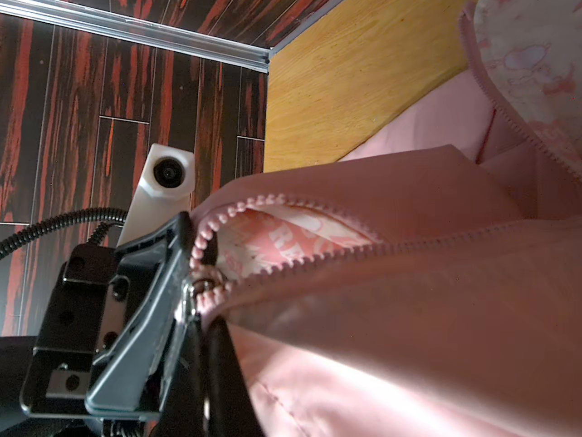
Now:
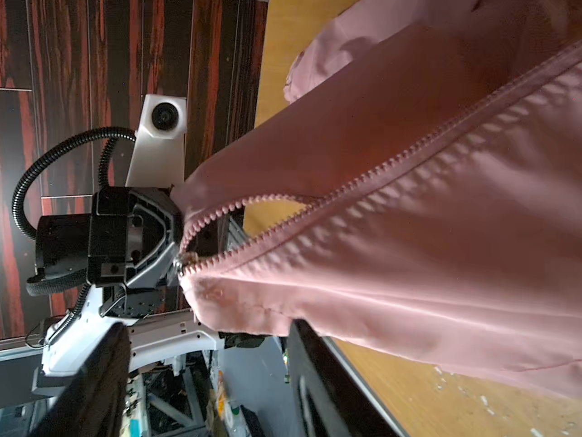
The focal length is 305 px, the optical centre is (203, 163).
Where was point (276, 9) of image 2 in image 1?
[273, 148]
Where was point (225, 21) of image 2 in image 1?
[225, 158]
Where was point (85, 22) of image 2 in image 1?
[92, 159]
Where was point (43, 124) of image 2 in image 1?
[34, 259]
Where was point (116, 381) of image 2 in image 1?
on the gripper
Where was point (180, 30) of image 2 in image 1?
hidden
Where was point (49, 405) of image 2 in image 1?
on the gripper
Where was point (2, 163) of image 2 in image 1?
out of view
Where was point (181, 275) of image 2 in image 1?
moved
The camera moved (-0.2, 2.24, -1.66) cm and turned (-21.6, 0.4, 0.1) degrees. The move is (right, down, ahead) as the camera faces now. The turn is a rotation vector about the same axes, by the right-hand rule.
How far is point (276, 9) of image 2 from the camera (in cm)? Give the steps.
In image 1: (273, 148)
Lens distortion: small, but non-square pixels can throw off triangulation
Depth by eye ≈ 63.5 cm
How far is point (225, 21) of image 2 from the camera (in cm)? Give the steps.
In image 1: (225, 158)
Lens distortion: small, but non-square pixels can throw off triangulation
Depth by eye ≈ 72.3 cm
